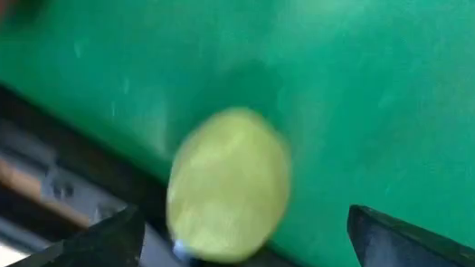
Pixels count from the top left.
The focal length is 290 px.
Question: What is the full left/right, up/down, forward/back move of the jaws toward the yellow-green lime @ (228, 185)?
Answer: left by 0.8 cm / up by 1.6 cm / back by 0.6 cm

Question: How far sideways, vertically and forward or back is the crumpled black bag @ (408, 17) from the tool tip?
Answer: no crumpled black bag in this image

